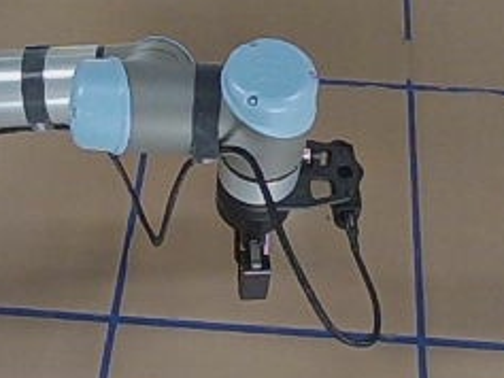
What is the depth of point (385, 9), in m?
1.340
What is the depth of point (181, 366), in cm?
98.8
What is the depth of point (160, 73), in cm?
61.8
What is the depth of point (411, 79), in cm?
125.5
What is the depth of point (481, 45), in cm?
129.3
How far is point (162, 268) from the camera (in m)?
1.064
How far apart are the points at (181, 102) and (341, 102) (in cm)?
63.4
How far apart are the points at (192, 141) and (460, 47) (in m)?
0.780
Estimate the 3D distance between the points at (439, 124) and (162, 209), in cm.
43.7
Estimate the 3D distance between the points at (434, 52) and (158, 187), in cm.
49.9
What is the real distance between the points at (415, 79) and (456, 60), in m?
0.077
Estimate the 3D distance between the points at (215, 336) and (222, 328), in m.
0.013
